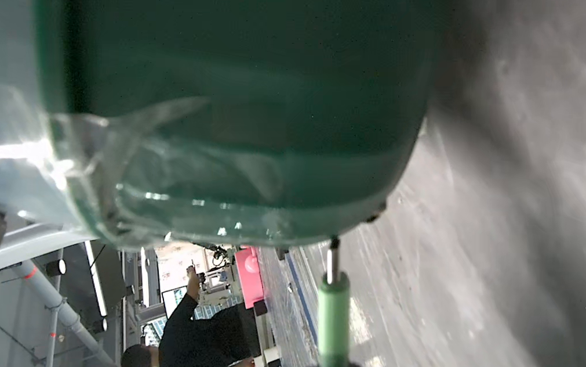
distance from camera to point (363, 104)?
2.3 in
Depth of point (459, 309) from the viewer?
4.4 in
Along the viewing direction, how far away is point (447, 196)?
4.1 in
